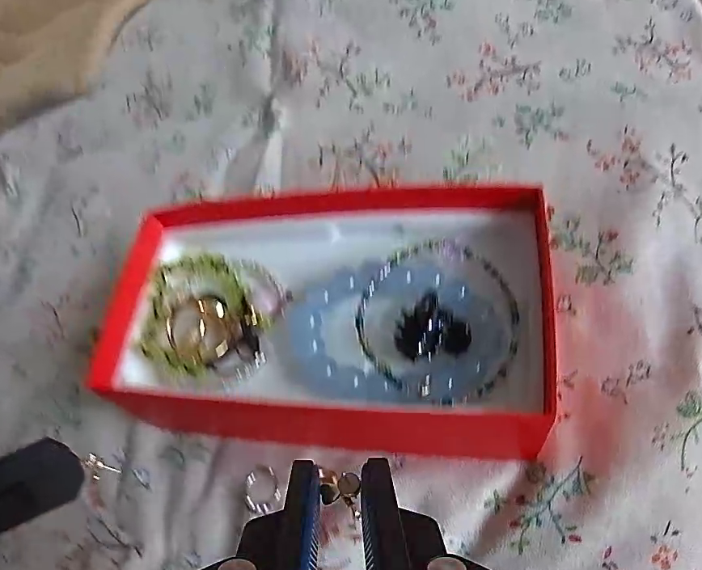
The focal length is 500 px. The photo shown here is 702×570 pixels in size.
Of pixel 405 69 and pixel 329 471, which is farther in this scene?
pixel 405 69

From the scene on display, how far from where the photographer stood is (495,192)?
0.185 meters

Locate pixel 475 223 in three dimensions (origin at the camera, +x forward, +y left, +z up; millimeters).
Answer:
(193, -49, 25)

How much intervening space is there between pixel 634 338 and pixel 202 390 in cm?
18.2

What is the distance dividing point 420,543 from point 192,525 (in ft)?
0.501

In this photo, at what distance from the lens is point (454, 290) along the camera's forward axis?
182 mm

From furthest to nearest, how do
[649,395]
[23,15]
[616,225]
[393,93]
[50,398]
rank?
[23,15] > [393,93] > [50,398] > [616,225] > [649,395]

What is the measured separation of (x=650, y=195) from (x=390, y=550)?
0.714ft

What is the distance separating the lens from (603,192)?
0.227 meters

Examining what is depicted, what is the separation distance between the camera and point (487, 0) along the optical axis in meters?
0.297

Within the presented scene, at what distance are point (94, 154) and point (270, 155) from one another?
0.197 metres

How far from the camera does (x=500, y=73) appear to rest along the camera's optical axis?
28.7 centimetres

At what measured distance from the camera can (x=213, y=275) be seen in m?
0.216

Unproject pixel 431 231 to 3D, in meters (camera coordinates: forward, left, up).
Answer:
(0.198, -0.032, 0.022)

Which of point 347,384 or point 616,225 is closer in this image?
point 347,384

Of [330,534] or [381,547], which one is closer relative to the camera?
[381,547]

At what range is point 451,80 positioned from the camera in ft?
0.968

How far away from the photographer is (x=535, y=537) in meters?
0.157

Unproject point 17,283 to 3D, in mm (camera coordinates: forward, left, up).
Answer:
(334, 264, 9)

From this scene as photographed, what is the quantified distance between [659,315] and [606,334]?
27 millimetres

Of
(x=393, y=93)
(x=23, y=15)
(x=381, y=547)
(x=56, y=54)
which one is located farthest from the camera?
(x=23, y=15)

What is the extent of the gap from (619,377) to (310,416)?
12.6cm

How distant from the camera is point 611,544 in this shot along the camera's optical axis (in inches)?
5.73
